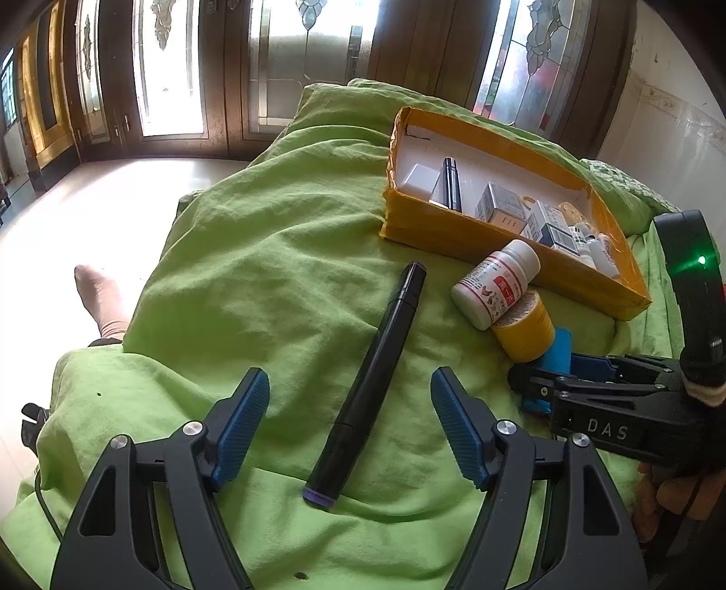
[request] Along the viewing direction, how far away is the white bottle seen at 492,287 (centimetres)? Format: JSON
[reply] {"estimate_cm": 15.0}
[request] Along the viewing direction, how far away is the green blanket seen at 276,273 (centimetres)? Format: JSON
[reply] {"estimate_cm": 14.0}
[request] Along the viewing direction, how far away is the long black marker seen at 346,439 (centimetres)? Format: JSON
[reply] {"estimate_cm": 10.6}
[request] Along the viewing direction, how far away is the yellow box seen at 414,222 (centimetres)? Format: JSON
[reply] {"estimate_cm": 18.1}
